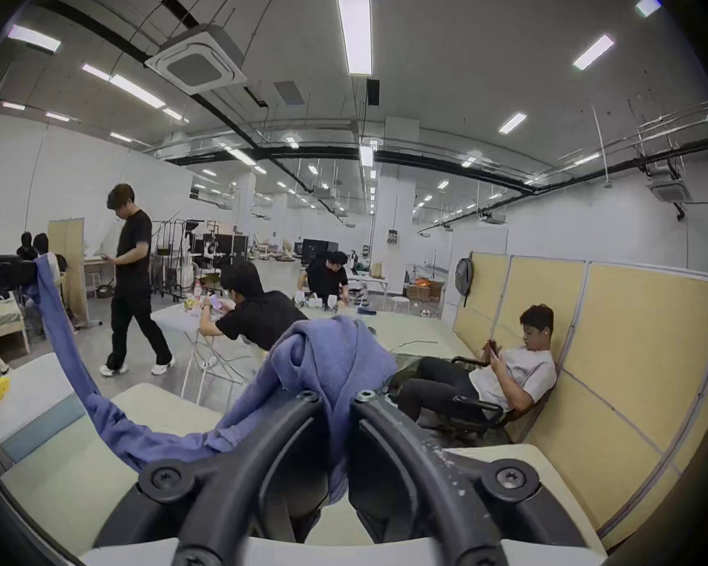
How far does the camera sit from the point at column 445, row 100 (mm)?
Approx. 4497 mm.
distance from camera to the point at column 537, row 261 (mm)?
Approx. 1512 mm.
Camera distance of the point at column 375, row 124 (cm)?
Approx. 611.0 cm.
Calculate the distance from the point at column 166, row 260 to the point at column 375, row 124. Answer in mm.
Approx. 6721 mm.
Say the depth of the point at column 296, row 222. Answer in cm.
Approx. 739.7 cm.
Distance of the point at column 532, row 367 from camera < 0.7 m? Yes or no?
No.
